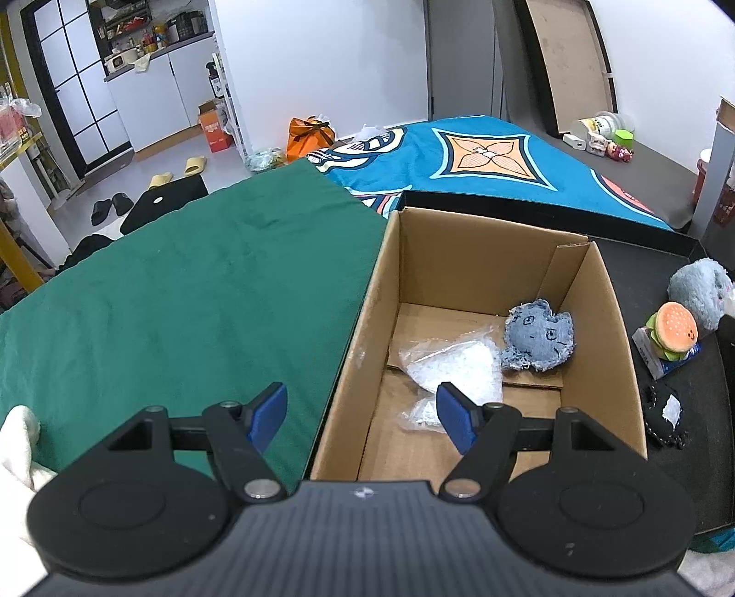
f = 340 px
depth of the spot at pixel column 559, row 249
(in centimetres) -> 21.5 centimetres
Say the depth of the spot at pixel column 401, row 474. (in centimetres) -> 19.7 centimetres
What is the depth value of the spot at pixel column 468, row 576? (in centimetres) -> 3.7 centimetres
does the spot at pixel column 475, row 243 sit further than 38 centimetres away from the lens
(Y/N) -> N
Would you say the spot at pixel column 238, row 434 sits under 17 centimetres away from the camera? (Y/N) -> Y
